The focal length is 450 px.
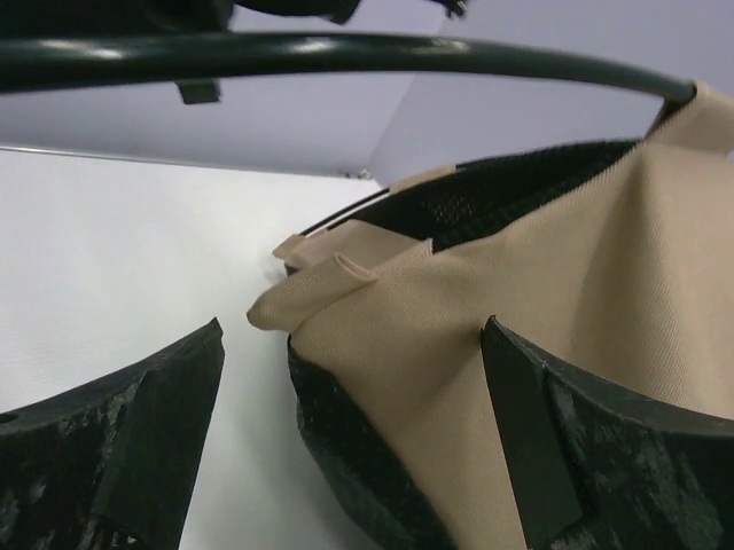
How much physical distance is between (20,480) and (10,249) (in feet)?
1.39

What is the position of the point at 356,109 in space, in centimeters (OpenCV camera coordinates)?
(-2.4, -28.9, 77.1)

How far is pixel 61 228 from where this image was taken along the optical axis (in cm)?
43.0

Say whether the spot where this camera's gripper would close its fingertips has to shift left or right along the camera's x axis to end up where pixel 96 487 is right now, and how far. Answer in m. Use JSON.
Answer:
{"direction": "left", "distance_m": 0.044}

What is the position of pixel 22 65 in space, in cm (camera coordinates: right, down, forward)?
(-5.4, -3.3, 6.9)

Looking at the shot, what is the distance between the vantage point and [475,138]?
73.6 cm

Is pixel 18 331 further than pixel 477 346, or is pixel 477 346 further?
pixel 18 331

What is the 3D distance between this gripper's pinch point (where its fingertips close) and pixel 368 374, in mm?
15

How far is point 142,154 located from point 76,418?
0.64 metres

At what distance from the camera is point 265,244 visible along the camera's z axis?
1.844ft

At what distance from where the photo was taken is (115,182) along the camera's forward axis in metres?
0.51

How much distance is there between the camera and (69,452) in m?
0.07

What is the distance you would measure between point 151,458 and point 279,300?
2.30 inches

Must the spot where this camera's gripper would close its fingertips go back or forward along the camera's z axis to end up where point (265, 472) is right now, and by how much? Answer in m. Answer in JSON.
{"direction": "forward", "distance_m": 0.210}

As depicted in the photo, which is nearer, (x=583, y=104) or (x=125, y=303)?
(x=125, y=303)

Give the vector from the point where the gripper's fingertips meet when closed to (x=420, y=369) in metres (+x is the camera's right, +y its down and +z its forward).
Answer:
(0.023, 0.012, 0.004)

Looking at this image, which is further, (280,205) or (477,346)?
(280,205)

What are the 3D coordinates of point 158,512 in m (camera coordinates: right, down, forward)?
(-0.049, 0.055, 0.104)

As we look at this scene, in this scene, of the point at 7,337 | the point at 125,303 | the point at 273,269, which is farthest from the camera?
the point at 273,269

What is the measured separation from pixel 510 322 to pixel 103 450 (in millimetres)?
122

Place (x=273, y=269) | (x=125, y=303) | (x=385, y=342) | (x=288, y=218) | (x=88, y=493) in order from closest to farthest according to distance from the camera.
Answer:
(x=88, y=493)
(x=385, y=342)
(x=125, y=303)
(x=273, y=269)
(x=288, y=218)

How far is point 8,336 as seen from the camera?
339 millimetres

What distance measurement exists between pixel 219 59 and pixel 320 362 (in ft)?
0.33

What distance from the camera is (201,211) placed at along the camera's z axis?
54.9 centimetres

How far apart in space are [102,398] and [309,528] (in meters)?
0.31

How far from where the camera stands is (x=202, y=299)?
454mm

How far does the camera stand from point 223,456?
1.155ft
